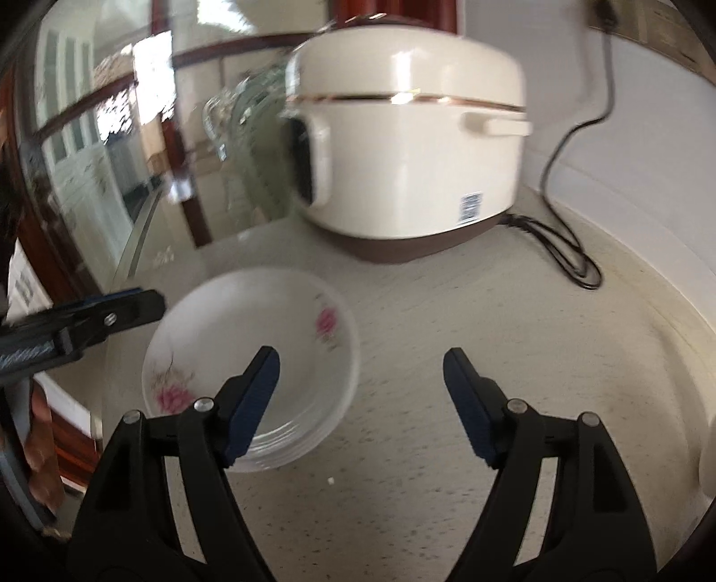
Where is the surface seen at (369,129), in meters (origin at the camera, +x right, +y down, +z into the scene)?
(0.005, -0.107, 0.176)

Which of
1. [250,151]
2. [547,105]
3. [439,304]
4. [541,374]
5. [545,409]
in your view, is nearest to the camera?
[545,409]

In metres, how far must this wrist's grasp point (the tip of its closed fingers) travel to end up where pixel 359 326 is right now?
0.086

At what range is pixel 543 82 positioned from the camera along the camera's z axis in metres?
0.244

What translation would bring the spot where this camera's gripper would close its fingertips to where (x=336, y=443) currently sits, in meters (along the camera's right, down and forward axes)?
(-0.016, 0.061, 0.015)

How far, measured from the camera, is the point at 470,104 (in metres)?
0.171

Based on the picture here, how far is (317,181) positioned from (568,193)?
1.103 feet

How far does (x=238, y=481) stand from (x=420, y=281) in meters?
0.219

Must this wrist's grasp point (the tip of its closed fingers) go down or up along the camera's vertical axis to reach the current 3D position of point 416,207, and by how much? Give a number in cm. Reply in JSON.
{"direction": "up", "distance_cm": 9.5}

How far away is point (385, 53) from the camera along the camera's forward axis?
0.142 metres

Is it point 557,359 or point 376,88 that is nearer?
point 376,88

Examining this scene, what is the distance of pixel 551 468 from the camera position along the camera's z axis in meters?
0.114

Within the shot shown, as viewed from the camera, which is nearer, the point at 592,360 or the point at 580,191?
the point at 592,360

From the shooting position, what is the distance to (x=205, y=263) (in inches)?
11.09

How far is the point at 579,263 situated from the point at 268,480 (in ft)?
1.267

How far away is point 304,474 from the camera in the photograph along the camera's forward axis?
0.128 m

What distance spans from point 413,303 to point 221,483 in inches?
8.04

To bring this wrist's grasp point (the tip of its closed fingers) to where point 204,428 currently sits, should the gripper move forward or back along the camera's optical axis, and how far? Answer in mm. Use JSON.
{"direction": "back", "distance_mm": 69}

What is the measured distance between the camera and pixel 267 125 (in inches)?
22.66

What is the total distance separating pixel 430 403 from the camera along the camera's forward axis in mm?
163

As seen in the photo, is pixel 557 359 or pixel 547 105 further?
pixel 547 105

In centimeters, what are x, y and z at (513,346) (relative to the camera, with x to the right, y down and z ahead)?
(12.0, 5.3, 19.2)

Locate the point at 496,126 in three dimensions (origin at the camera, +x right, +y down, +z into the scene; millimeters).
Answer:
(99, -114, 165)

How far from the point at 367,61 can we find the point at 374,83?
0.060 feet

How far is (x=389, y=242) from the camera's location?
0.238 m

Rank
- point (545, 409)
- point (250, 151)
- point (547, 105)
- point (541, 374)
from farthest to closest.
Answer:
point (250, 151), point (547, 105), point (541, 374), point (545, 409)

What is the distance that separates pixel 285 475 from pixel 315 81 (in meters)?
0.269
